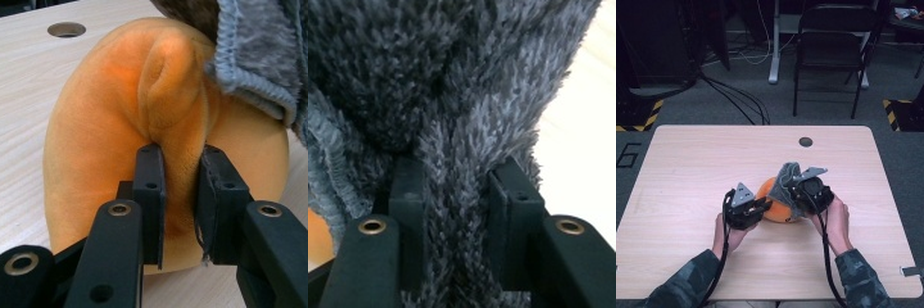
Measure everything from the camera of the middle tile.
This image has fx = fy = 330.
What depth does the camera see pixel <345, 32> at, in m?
0.068 m
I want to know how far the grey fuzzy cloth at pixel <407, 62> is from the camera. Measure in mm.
76 mm
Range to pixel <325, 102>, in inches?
3.0 in
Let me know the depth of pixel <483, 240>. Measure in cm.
9.1 cm
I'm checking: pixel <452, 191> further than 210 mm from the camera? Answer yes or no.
No
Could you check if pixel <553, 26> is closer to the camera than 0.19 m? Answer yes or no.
Yes
